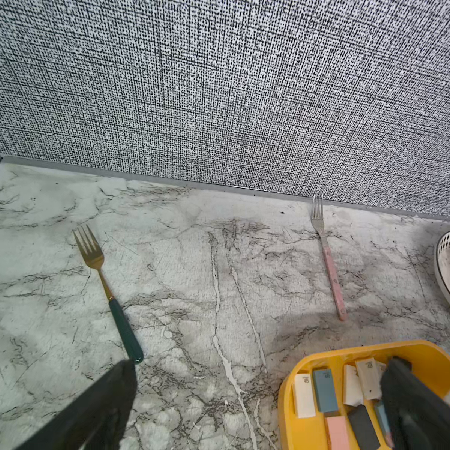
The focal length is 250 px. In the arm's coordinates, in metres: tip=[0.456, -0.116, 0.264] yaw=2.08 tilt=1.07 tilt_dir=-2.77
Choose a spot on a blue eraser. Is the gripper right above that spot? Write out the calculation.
Blue eraser: at (324, 383)
Where the gripper would land: (203, 395)
Error right in the image ~ 0.146 m
Error up in the image ~ 0.013 m
Image right, in the arm's axes = (cos(yaw), sin(yaw)) = (cos(2.08), sin(2.08)) = (-0.487, 0.873)
Image up, in the arm's axes = (-sin(yaw), cos(yaw)) = (-0.873, -0.487)
Move = error right * image right + error up * image up = 0.146 * (-0.487, 0.873) + 0.013 * (-0.873, -0.487) = (-0.082, 0.121) m
Target = tip + move = (0.456, -0.116) + (-0.082, 0.121) = (0.374, 0.005) m
Length of the move = sqrt((-0.082)**2 + 0.121**2) = 0.146 m
Lined up (within 0.02 m)? 0.146 >= 0.02, so no
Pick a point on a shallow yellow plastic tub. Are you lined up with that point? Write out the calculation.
Shallow yellow plastic tub: at (436, 371)
Where the gripper would land: (203, 395)
Error right in the image ~ 0.306 m
Error up in the image ~ 0.027 m
Image right, in the arm's axes = (cos(yaw), sin(yaw)) = (cos(2.08), sin(2.08)) = (-0.487, 0.873)
Image up, in the arm's axes = (-sin(yaw), cos(yaw)) = (-0.873, -0.487)
Move = error right * image right + error up * image up = 0.306 * (-0.487, 0.873) + 0.027 * (-0.873, -0.487) = (-0.173, 0.254) m
Target = tip + move = (0.456, -0.116) + (-0.173, 0.254) = (0.283, 0.138) m
Length of the move = sqrt((-0.173)**2 + 0.254**2) = 0.307 m
Lined up (within 0.02 m)? 0.307 >= 0.02, so no
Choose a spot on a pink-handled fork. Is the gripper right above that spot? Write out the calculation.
Pink-handled fork: at (316, 211)
Where the gripper would land: (203, 395)
Error right in the image ~ 0.180 m
Error up in the image ~ 0.276 m
Image right, in the arm's axes = (cos(yaw), sin(yaw)) = (cos(2.08), sin(2.08)) = (-0.487, 0.873)
Image up, in the arm's axes = (-sin(yaw), cos(yaw)) = (-0.873, -0.487)
Move = error right * image right + error up * image up = 0.180 * (-0.487, 0.873) + 0.276 * (-0.873, -0.487) = (-0.329, 0.023) m
Target = tip + move = (0.456, -0.116) + (-0.329, 0.023) = (0.127, -0.093) m
Length of the move = sqrt((-0.329)**2 + 0.023**2) = 0.330 m
Lined up (within 0.02 m)? 0.330 >= 0.02, so no
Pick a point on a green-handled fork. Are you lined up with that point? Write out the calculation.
Green-handled fork: at (89, 246)
Where the gripper would land: (203, 395)
Error right in the image ~ -0.176 m
Error up in the image ~ 0.163 m
Image right, in the arm's axes = (cos(yaw), sin(yaw)) = (cos(2.08), sin(2.08)) = (-0.487, 0.873)
Image up, in the arm's axes = (-sin(yaw), cos(yaw)) = (-0.873, -0.487)
Move = error right * image right + error up * image up = -0.176 * (-0.487, 0.873) + 0.163 * (-0.873, -0.487) = (-0.057, -0.233) m
Target = tip + move = (0.456, -0.116) + (-0.057, -0.233) = (0.399, -0.349) m
Length of the move = sqrt((-0.057)**2 + (-0.233)**2) = 0.240 m
Lined up (within 0.02 m)? 0.240 >= 0.02, so no
